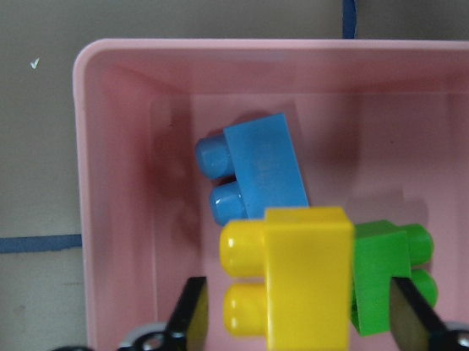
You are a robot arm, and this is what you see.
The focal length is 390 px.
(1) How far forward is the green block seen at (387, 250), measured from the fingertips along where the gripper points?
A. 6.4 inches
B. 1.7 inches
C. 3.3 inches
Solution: C
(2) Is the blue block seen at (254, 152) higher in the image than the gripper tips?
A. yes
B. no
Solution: A
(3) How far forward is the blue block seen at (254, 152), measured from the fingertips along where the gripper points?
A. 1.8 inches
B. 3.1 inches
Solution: B
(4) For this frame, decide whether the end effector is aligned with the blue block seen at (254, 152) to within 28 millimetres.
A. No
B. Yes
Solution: A
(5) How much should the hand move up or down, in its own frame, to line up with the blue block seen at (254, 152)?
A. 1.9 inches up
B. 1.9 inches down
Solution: A
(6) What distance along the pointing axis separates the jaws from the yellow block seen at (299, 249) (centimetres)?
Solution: 0.6 centimetres
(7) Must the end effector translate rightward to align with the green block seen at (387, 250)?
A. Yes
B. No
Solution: A
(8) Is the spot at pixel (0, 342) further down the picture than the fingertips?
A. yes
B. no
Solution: A
